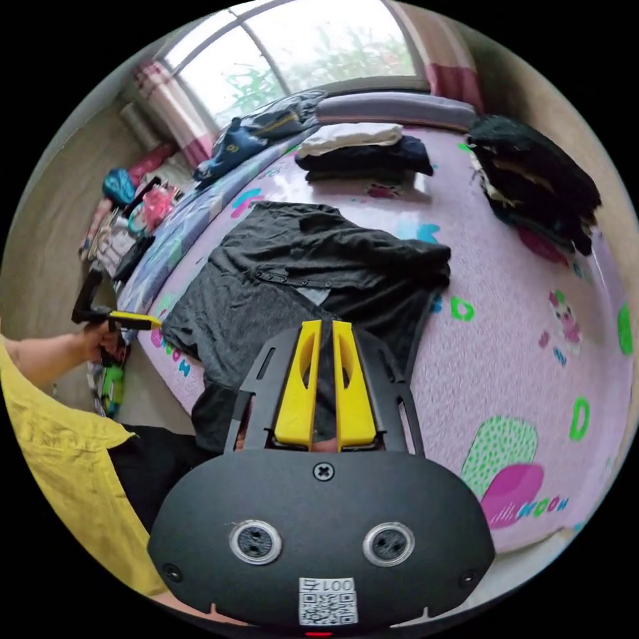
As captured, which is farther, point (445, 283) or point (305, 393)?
point (445, 283)

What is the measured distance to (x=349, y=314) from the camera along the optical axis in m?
0.278

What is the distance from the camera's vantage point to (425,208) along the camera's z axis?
331 mm

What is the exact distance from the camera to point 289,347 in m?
0.095

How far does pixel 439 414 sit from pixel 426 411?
19 millimetres

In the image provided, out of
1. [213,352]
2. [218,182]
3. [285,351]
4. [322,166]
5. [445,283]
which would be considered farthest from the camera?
[218,182]

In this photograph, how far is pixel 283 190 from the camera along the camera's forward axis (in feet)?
1.725

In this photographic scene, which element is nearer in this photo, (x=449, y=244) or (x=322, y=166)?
(x=449, y=244)

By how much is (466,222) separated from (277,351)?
0.445 meters

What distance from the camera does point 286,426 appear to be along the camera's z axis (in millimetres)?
62

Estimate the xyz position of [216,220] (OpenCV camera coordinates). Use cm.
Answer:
(-41.6, -41.2, 60.7)

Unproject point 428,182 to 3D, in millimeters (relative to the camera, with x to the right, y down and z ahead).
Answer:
(284, -377, 362)

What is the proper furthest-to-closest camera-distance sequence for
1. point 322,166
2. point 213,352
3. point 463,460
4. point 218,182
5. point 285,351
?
1. point 218,182
2. point 322,166
3. point 213,352
4. point 463,460
5. point 285,351

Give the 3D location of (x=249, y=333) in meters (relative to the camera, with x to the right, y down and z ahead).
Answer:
(-0.130, 0.015, 0.323)

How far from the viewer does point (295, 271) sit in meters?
0.347

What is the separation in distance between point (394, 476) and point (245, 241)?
21.37 inches

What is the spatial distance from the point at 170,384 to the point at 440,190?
0.825 metres

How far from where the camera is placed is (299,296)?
1.052 feet

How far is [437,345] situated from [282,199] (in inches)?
22.55

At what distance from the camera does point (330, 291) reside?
0.308 m

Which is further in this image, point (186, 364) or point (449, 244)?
point (186, 364)

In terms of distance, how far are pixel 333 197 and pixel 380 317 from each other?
36.6 cm

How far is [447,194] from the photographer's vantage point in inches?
13.02
